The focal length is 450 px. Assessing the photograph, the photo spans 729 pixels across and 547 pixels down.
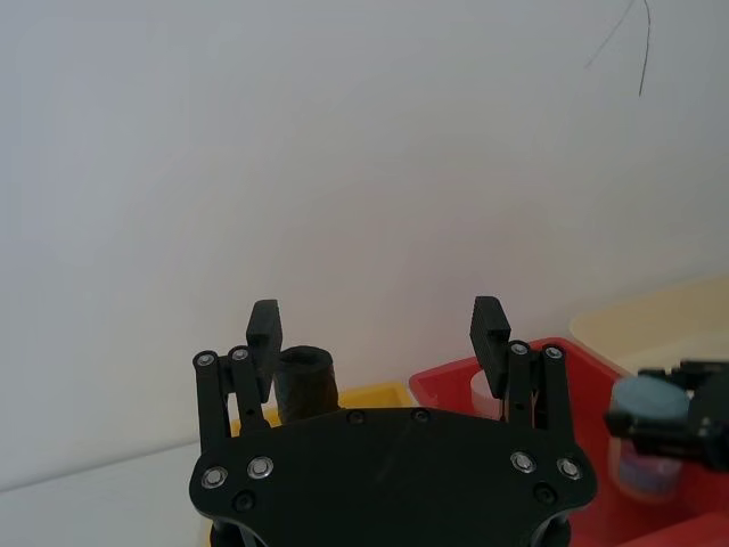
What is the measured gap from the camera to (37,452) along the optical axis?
1.534 feet

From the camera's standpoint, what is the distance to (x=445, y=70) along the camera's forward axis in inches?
18.69

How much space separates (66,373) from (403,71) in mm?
457

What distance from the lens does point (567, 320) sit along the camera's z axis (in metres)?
0.623

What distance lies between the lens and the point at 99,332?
1.455ft

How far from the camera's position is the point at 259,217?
1.535 feet

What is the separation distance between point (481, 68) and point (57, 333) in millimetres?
516

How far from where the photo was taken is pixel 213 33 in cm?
40.0

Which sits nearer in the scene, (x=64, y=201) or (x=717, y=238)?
(x=64, y=201)

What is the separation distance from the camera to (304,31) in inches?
16.57

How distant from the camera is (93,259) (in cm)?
42.8

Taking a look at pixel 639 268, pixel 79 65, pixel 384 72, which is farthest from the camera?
pixel 639 268

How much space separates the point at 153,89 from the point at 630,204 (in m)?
0.601

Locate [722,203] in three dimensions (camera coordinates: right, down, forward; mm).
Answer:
(530, -106, 654)

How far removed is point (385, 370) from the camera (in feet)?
1.813

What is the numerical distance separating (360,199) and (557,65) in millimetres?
285

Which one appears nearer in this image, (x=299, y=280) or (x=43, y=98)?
(x=43, y=98)

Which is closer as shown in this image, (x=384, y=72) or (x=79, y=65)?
(x=79, y=65)

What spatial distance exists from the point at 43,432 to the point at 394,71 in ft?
1.704

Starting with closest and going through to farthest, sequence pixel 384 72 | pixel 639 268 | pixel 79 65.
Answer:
pixel 79 65, pixel 384 72, pixel 639 268

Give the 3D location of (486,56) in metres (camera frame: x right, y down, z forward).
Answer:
(0.135, -0.240, 0.488)

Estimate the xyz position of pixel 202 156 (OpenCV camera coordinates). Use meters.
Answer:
(-0.157, -0.115, 0.434)

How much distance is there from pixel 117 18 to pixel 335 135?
8.39 inches
